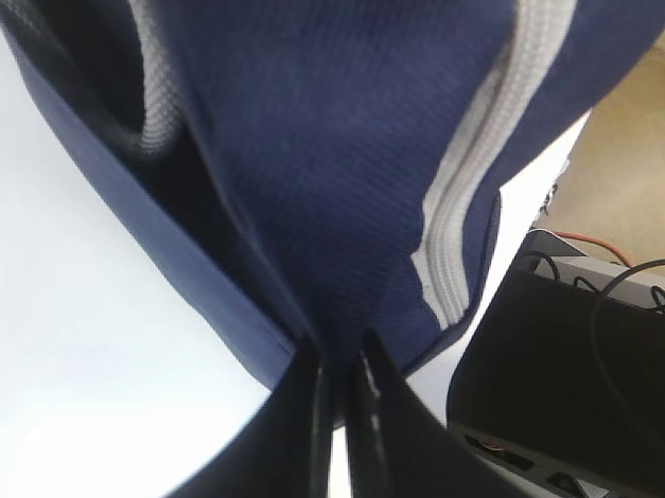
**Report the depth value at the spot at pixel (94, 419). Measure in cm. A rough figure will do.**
approx. 27 cm

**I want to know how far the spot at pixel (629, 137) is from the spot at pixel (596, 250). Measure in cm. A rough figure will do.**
approx. 28 cm

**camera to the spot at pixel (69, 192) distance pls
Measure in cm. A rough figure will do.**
approx. 28 cm

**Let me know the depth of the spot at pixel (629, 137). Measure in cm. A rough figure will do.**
approx. 120 cm

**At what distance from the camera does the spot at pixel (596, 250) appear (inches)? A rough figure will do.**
approx. 46 in

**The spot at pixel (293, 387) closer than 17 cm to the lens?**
yes

